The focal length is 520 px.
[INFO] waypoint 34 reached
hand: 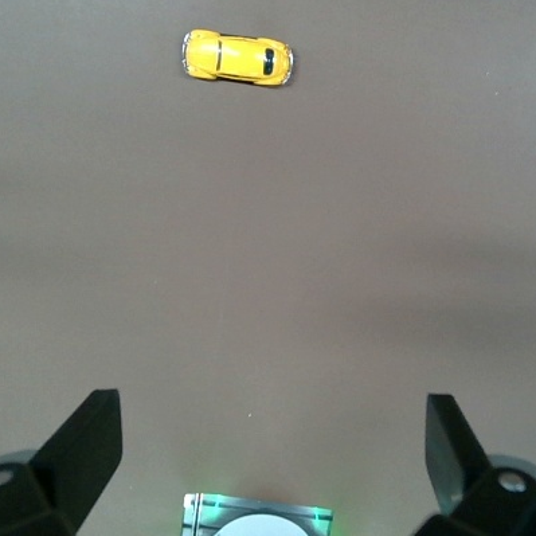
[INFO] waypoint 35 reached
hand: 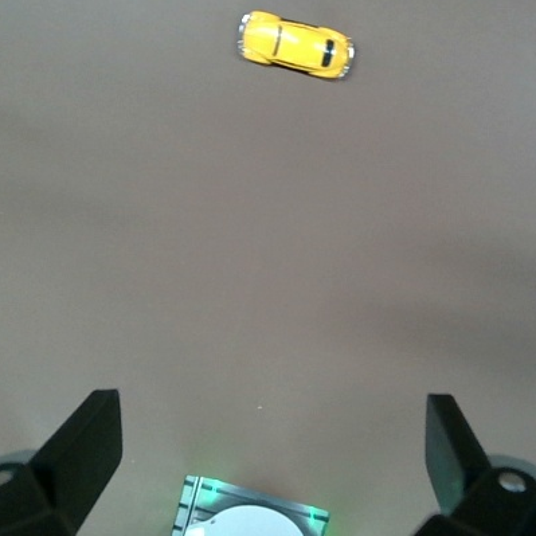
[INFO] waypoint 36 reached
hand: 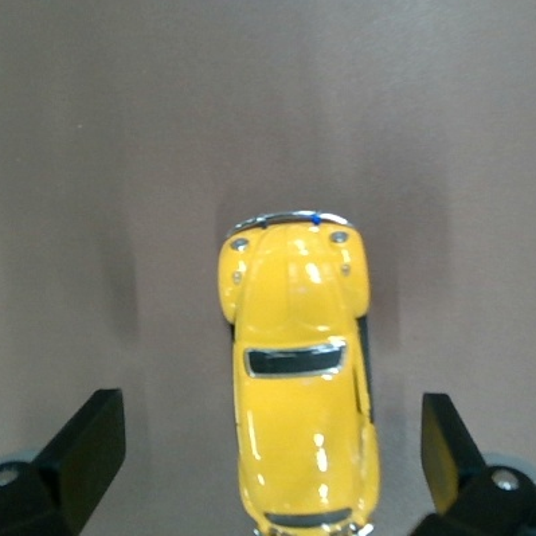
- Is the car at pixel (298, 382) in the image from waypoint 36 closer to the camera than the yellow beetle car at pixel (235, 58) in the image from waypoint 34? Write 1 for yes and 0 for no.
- 1
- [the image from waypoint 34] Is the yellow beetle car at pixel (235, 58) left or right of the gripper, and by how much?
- 6.2 cm left
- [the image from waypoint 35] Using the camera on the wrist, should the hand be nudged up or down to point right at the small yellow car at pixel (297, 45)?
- up
